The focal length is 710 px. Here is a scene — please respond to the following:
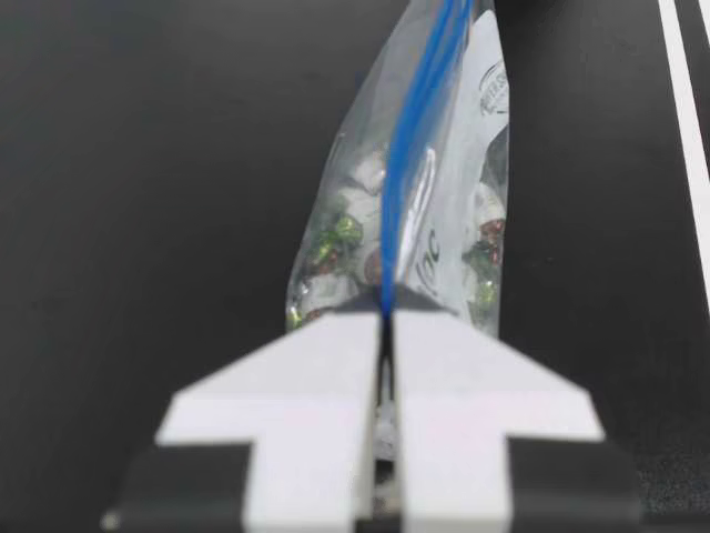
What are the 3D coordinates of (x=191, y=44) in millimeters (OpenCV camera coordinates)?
(-112, -131, 425)

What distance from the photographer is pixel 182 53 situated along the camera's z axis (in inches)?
16.57

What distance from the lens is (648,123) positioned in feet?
1.366

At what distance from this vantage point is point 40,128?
1.242 feet

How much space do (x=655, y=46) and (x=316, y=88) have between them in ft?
0.737

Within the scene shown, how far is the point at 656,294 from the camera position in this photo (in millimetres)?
345

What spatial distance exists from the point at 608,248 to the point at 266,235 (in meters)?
0.172

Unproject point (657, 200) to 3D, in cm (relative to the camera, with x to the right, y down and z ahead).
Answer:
(15.1, -3.4, 38.1)

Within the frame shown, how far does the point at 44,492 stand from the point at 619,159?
327 millimetres

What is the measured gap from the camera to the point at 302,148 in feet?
1.253

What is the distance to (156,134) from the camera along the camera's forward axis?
381mm

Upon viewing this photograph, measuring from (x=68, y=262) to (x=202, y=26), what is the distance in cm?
18.4

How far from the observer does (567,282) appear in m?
0.345

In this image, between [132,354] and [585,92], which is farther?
[585,92]

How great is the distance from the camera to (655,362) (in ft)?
1.057

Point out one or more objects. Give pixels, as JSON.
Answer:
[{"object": "strip", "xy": [416, 133]}]
